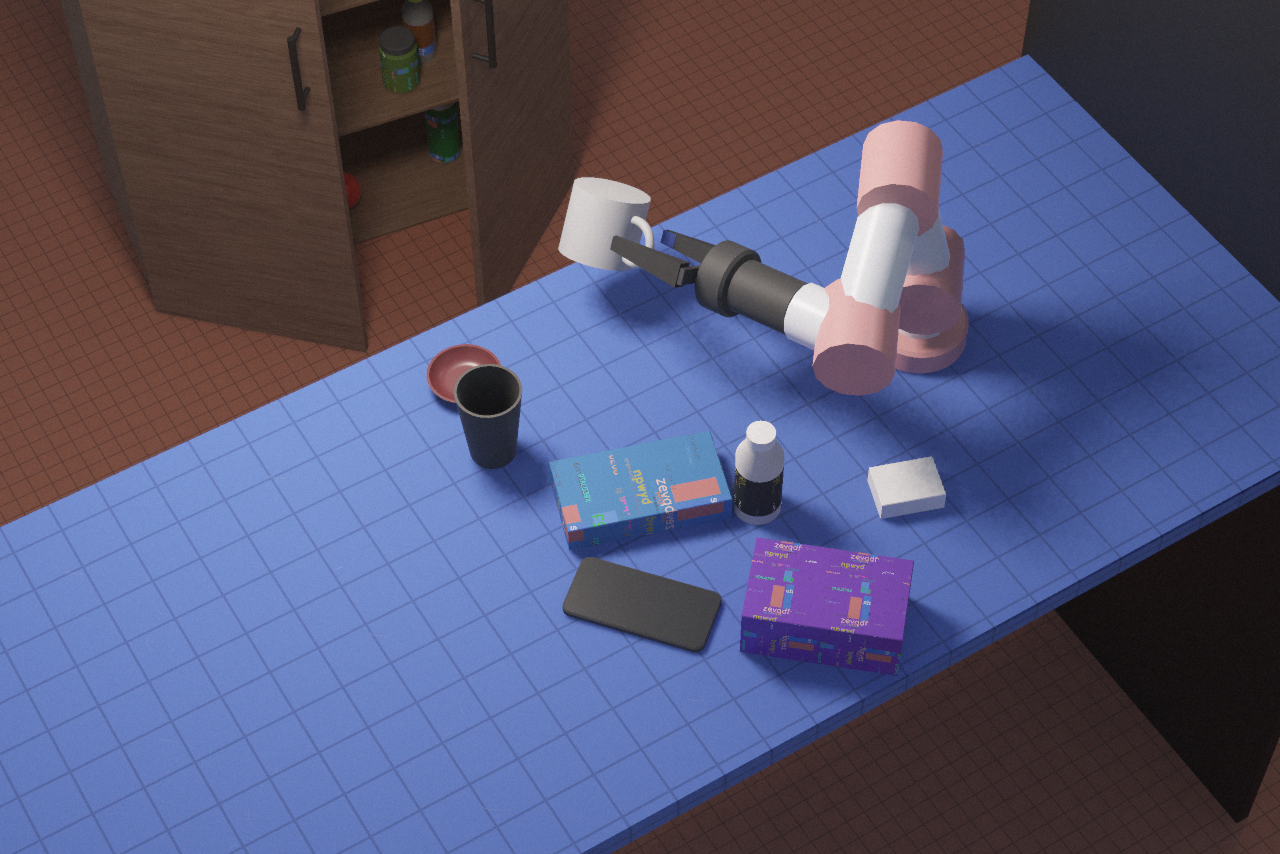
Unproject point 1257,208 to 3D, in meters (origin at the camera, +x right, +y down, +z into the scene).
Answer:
(0.686, -0.243, 2.722)

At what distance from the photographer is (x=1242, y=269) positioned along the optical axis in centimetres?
279.2

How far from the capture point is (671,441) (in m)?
2.603

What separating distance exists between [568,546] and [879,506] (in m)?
0.329

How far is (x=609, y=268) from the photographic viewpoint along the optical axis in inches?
104.89

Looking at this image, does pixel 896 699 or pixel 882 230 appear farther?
pixel 896 699

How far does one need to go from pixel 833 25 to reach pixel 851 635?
7.058 ft

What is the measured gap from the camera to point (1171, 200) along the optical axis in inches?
112.49

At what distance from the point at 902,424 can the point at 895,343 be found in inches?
7.37

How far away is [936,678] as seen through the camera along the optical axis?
139.23 inches

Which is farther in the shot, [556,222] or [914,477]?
[556,222]

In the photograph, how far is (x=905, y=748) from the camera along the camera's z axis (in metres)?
3.466

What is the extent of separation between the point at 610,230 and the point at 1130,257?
61.4 centimetres

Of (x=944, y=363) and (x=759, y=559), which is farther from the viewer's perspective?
(x=944, y=363)

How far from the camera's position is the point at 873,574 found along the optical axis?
2.460 meters

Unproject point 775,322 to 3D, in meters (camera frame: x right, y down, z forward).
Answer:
(0.140, -0.108, 2.540)

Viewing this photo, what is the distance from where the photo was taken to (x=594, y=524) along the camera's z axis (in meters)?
2.538
